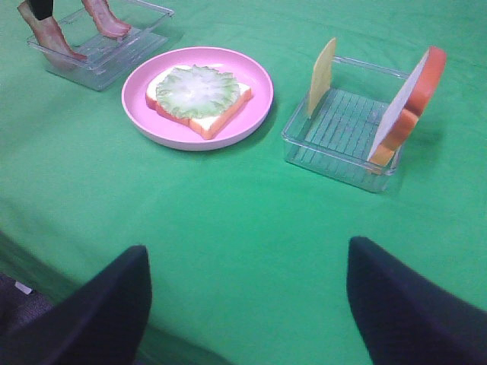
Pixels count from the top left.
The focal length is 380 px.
The plate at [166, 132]: left or right of the hand? -> Going by the photo, left.
Do you know how far the fingertips are from the bread at [207, 127]? -> The bread at [207, 127] is 375 mm away.
Along the approach direction, how far is the plate past the fingertips? -> 383 mm or so.
